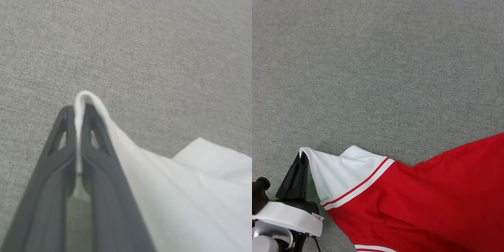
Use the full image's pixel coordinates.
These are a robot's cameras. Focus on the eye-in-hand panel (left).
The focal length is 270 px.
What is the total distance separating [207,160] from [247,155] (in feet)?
0.093

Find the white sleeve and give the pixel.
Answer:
(205, 214)

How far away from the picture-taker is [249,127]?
0.191 m

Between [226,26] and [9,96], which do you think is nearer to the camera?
[9,96]

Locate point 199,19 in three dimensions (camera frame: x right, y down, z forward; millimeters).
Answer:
(69, -101, 257)

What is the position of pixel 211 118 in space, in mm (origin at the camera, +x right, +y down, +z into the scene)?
(54, -5, 183)

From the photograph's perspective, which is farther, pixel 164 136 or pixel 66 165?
pixel 164 136

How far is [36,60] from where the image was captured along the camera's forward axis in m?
0.157

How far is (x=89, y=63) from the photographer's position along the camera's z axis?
17.1 centimetres

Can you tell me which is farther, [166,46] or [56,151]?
[166,46]

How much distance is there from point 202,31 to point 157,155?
14.6cm

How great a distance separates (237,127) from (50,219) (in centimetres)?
15.5

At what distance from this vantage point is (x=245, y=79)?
22.2 centimetres

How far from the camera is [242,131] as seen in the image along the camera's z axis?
0.612 feet

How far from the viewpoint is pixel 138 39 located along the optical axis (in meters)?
0.204

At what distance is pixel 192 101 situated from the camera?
0.609 ft

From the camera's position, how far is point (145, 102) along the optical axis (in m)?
0.170
